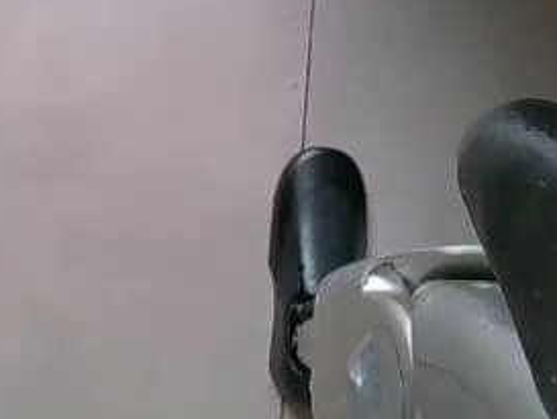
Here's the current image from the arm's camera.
- depth of the surface at (203, 207)
[cm] Tell me briefly.
- 59.6 cm from the camera.
- Camera-to-surface at (390, 66) range? [cm] Tell me briefly.
- Estimated at 60.1 cm.
- What distance is the surface at (260, 209) from the camera at? [cm] Answer in a sentence.
- The surface at (260, 209) sits about 60.3 cm away.
- Quick sanity check: the surface at (84, 72) more than 40 cm out from the camera?
- Yes
- Work out how far the surface at (364, 309) is from the camera's viewpoint. [cm] Answer in a sentence.
- Its depth is about 35.2 cm.
- Depth estimate for the surface at (180, 270), please. [cm] Tell me briefly.
- Roughly 60.2 cm.
